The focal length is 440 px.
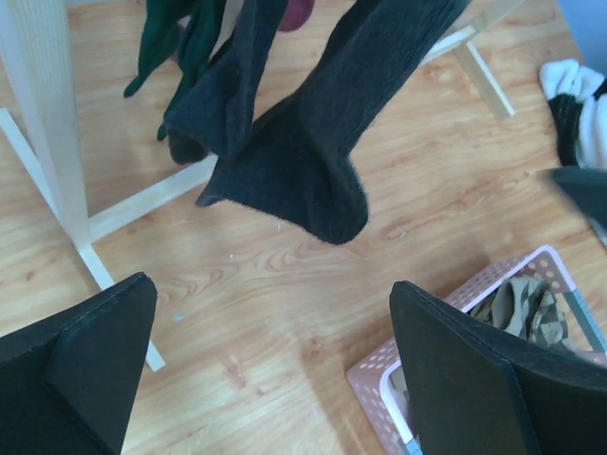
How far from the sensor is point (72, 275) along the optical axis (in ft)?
1.254

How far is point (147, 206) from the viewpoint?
0.399 meters

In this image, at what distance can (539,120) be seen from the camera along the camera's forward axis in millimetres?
719

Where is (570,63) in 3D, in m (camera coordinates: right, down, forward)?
(0.420, -0.260, 0.717)

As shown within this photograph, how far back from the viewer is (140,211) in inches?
15.74

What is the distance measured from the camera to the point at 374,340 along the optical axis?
0.502 meters

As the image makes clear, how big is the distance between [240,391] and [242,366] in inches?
0.94

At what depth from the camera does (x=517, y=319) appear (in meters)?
0.488

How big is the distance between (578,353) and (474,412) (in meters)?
0.558

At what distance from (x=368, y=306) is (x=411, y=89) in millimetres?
311

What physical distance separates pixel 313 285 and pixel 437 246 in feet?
0.614

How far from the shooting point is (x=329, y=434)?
45.4 cm

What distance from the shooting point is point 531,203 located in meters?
0.667

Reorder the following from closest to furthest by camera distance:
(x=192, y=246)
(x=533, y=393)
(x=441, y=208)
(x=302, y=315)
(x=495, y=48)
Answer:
(x=533, y=393) → (x=192, y=246) → (x=302, y=315) → (x=441, y=208) → (x=495, y=48)

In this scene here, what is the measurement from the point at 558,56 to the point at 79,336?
2.976 ft

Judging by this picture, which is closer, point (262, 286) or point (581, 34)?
point (262, 286)

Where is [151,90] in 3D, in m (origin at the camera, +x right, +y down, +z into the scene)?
(-0.163, -0.146, 0.454)

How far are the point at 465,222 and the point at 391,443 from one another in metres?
0.302

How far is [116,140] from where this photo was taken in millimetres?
427

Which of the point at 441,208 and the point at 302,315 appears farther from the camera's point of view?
the point at 441,208

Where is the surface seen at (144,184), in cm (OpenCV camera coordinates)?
(-16.1, -4.3, 43.0)

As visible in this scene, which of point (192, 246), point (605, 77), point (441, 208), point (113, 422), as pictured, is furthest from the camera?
point (605, 77)
